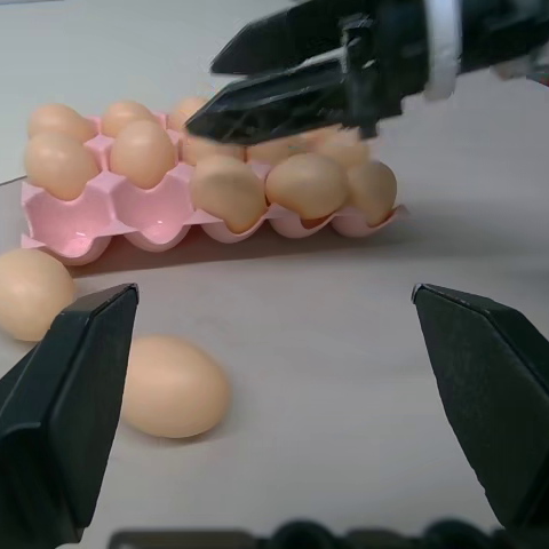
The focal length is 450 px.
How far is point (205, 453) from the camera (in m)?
0.185
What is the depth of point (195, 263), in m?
0.269
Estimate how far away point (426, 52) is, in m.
0.169
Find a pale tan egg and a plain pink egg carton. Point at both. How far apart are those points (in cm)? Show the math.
Pale tan egg: at (58, 165), depth ≈ 25.8 cm
Plain pink egg carton: at (74, 229), depth ≈ 25.6 cm
Offset across the image ≈ 3.9 cm
Depth offset = 25.8 − 25.6 = 0.2 cm
Straight-line distance = √(offset across the image² + depth offset²) = √(3.9² + 0.2²) = 3.9 cm
